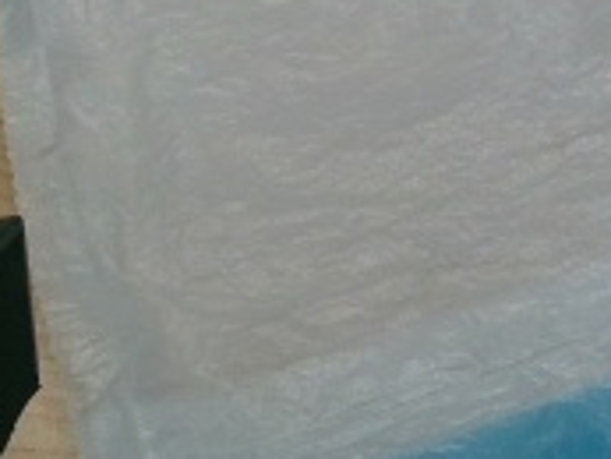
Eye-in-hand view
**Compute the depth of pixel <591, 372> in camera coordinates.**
14.4 cm

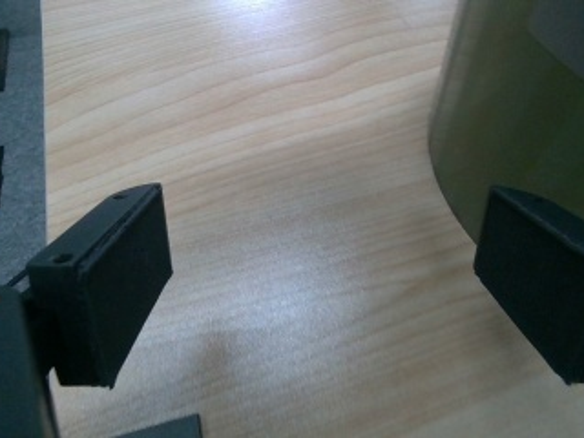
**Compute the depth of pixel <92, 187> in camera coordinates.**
15.9 cm

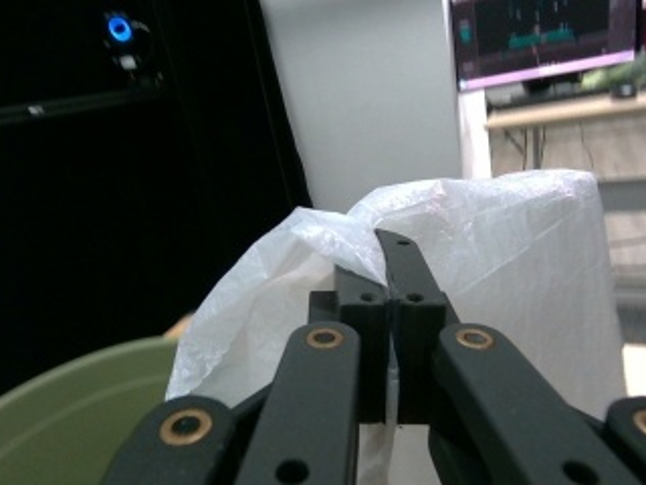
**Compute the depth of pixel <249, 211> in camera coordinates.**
174.9 cm

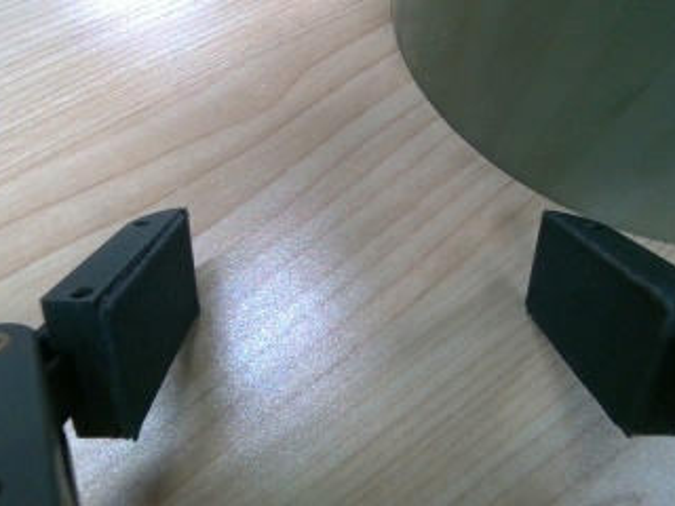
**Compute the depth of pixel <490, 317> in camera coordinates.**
10.3 cm

